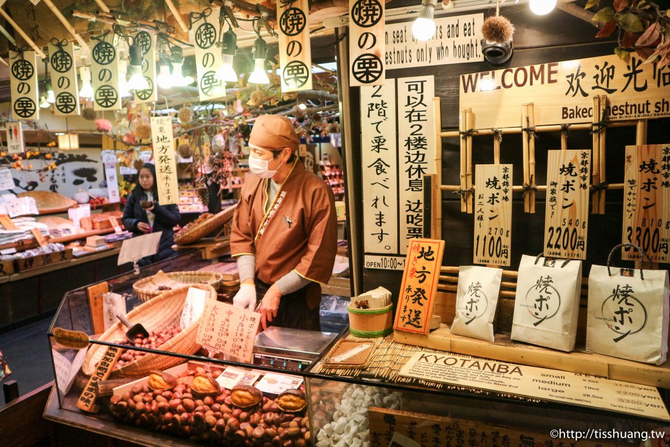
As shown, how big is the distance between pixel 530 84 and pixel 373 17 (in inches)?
33.9

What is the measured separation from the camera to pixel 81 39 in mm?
3383

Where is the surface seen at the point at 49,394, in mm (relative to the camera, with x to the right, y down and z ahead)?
(-1642, 981, 2662)

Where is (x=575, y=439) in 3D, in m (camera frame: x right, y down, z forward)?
(0.83, 0.74, 1.59)

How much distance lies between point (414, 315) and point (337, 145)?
25.1 ft

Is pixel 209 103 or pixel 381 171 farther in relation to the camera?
pixel 209 103

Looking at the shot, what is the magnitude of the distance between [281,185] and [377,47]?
1142mm

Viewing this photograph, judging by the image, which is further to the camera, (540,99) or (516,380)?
(540,99)

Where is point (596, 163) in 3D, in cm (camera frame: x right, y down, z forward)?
(119, -27, 211)

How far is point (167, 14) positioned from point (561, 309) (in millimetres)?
3106

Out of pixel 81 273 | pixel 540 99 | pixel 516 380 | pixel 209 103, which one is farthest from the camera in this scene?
pixel 81 273

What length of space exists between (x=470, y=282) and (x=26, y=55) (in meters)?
3.56

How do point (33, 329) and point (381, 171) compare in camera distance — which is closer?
point (381, 171)

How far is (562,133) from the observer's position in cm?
220

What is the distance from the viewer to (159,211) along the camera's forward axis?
20.5 feet

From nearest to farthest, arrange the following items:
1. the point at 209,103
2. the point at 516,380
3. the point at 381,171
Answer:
1. the point at 516,380
2. the point at 381,171
3. the point at 209,103

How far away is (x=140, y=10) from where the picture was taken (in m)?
3.09

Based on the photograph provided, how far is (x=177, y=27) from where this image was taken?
137 inches

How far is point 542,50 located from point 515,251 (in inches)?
41.2

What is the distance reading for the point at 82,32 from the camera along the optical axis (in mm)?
3318

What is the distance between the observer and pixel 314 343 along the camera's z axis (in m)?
2.43

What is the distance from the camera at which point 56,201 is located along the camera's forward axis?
8430 millimetres

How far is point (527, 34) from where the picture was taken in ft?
7.77
